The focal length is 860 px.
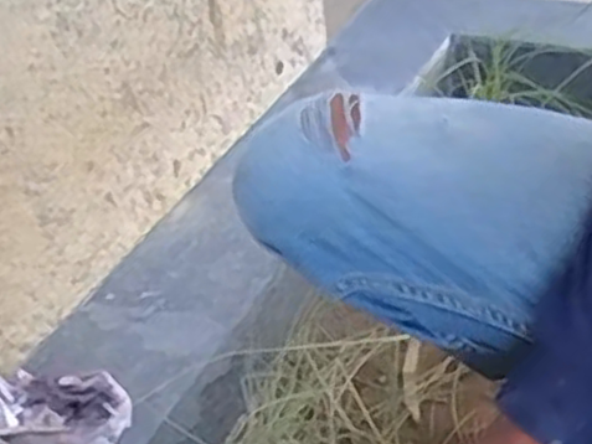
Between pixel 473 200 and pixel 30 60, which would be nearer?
pixel 473 200

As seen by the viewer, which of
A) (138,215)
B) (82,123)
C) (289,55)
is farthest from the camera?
(289,55)

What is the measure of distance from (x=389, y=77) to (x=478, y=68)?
0.115 m

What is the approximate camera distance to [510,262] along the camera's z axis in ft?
1.621

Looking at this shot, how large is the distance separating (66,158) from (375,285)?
337 mm

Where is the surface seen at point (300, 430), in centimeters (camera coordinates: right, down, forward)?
(0.5, 17.2, 71.7)

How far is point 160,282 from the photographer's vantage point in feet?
2.679

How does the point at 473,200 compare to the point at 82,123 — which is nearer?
the point at 473,200

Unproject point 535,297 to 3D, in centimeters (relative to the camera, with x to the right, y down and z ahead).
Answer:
(13.7, 4.3, 49.1)

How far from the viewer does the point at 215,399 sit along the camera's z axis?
73.6 centimetres

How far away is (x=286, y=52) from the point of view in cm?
106.3

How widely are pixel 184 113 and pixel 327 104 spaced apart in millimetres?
373

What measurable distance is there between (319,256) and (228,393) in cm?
25.5

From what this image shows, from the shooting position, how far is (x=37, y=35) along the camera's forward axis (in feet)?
2.241

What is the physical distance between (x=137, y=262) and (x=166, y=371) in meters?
0.160

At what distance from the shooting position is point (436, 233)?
50.8 cm

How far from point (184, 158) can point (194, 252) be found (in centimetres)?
11.7

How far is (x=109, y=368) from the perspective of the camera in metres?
0.725

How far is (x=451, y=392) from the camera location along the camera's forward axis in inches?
31.24

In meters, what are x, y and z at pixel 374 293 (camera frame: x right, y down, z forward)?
(0.049, 0.044, 0.534)

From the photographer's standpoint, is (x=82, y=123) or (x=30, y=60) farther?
(x=82, y=123)

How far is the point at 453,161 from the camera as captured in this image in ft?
1.692

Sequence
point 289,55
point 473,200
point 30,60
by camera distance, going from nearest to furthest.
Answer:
1. point 473,200
2. point 30,60
3. point 289,55
